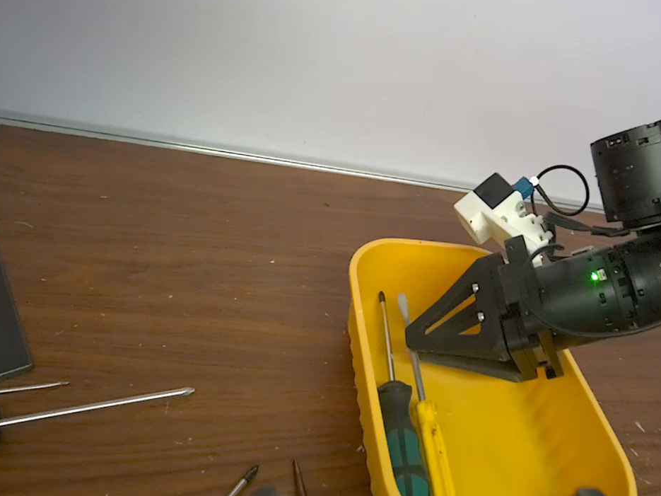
[request] Is the green-handled screwdriver at pixel column 408, row 464 at less than 48 cm from the camera? True or false?
[reply] true
[request] Give an estimate of the distance between the green-handled screwdriver at pixel column 408, row 464 and the point at column 67, row 349. Use cm.
[reply] 23.9 cm
[request] For this photo, is the point at column 348, row 342 or the point at column 159, row 85 closer to the camera?
[reply] the point at column 348, row 342
[request] Work out how far the point at column 67, row 349 is from the camera's viewpoint. Use cm.
[reply] 36.3 cm
[request] Any idea how far the point at column 119, row 210 is from the point at column 80, row 35? Use cm.
[reply] 20.1 cm
